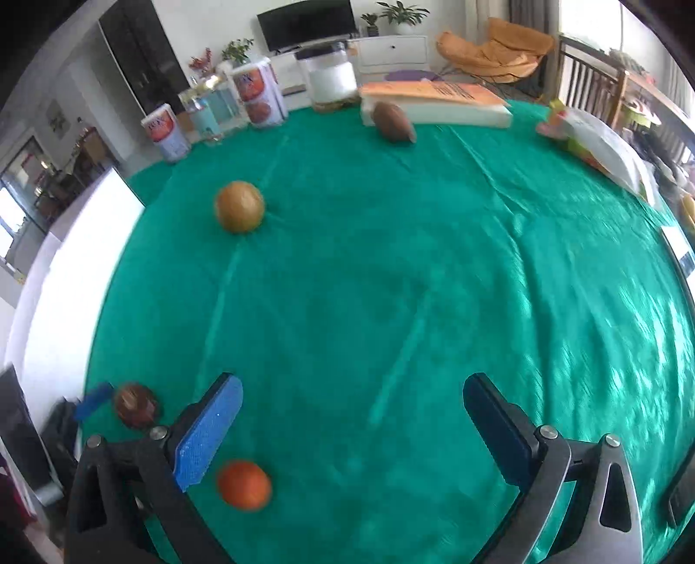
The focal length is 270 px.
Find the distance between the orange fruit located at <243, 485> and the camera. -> 11.2 cm.
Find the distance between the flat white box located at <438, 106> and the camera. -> 26.5 cm.
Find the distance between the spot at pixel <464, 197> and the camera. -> 21.4 cm.
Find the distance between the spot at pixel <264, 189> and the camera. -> 26.9 cm.
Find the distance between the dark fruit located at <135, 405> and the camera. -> 14.7 cm.
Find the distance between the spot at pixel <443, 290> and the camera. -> 17.6 cm.
